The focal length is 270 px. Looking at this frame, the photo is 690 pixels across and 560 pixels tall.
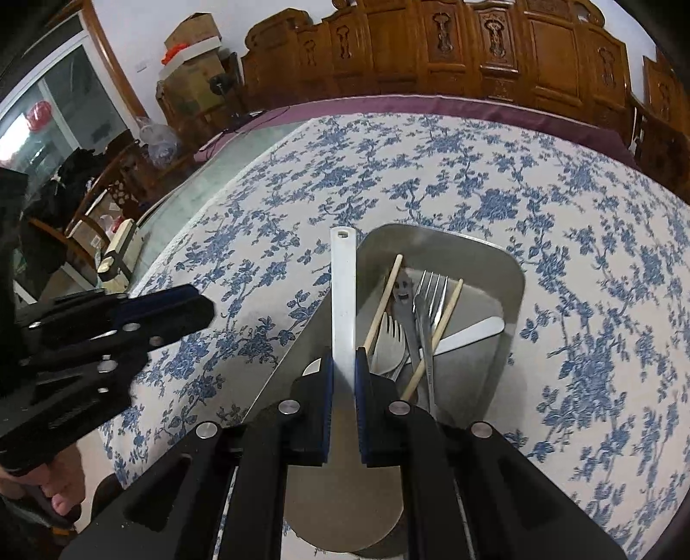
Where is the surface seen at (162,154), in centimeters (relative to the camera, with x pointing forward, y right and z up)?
(122.2, -114.1, 85.7)

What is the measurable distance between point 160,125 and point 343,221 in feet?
5.73

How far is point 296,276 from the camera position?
271mm

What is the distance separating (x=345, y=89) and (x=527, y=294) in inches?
52.15

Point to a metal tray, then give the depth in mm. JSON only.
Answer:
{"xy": [514, 279], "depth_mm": 156}

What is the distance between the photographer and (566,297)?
0.570ft

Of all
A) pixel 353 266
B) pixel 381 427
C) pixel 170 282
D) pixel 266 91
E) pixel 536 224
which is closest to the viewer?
pixel 381 427

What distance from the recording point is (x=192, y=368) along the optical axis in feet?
0.79

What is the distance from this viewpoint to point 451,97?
778 mm

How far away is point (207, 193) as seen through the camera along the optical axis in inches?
19.59

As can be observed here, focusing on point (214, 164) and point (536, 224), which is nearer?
point (536, 224)

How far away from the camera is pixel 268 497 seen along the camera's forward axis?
45 mm

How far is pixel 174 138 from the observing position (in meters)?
1.22

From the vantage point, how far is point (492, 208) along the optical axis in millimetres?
253

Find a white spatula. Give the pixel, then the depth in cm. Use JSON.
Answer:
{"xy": [343, 292], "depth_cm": 12.4}

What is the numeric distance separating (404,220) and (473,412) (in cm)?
20.3

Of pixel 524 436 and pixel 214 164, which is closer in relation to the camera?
pixel 524 436

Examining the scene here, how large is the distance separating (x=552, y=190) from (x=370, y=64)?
3.702ft

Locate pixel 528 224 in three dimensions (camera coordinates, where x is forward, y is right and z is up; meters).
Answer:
(0.229, 0.198, 0.071)
